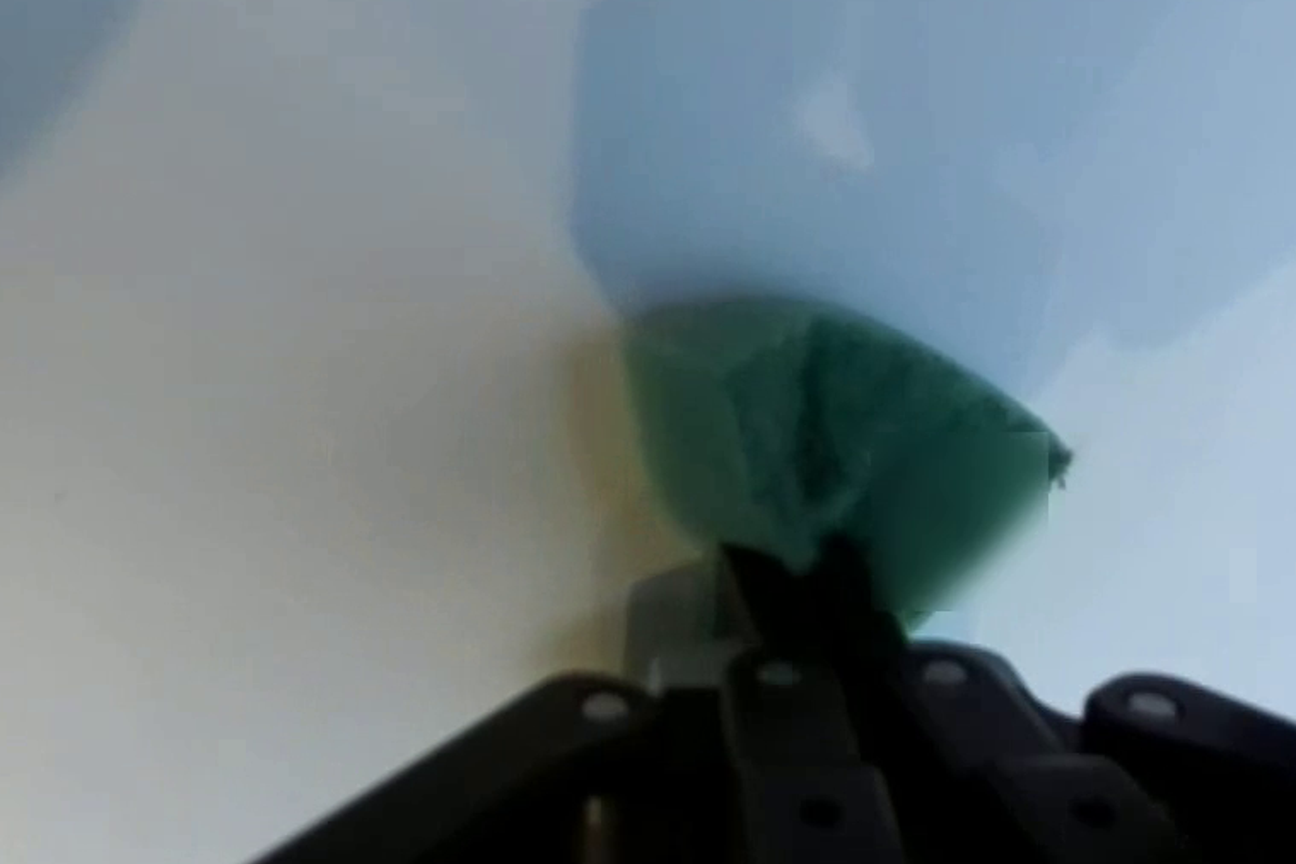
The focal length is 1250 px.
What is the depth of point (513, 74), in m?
0.155
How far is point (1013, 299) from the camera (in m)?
0.179
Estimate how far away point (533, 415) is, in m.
0.169
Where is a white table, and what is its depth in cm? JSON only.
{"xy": [171, 550], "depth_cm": 16.4}
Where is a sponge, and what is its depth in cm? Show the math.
Position in the image: (924, 431)
Opposite edges: (624, 365), (1020, 526)
Size in pixels = √((1020 − 624)² + (526 − 365)²) = 427 px
True size ≈ 5.6 cm
Distance = focal length × true size / size in pixels = 1250 × 5.6 / 427 = 16.4 cm
